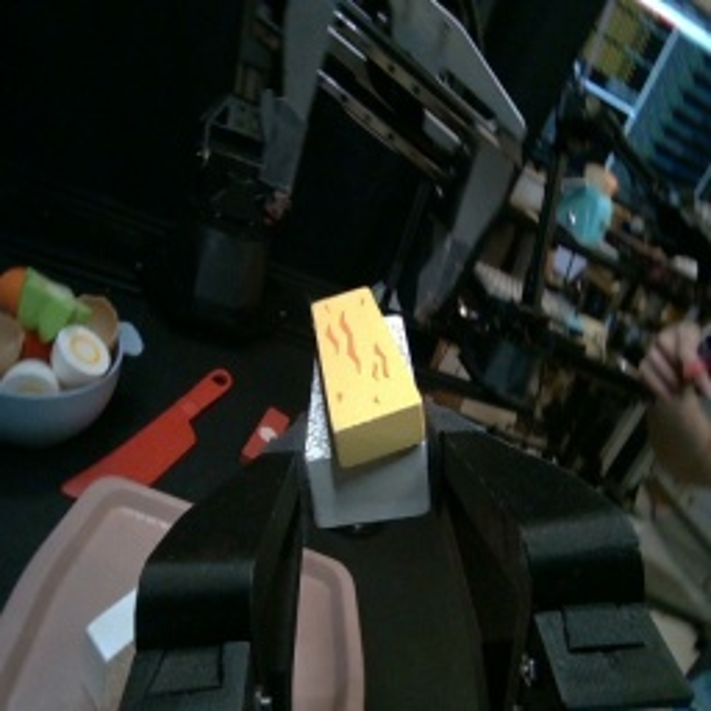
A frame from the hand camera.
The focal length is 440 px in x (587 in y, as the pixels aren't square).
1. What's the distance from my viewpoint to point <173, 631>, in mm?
70mm
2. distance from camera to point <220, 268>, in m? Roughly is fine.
0.54m
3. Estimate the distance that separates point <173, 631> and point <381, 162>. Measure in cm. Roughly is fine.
70cm
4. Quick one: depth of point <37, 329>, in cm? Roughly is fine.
41cm
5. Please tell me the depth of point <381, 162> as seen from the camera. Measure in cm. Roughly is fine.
71cm
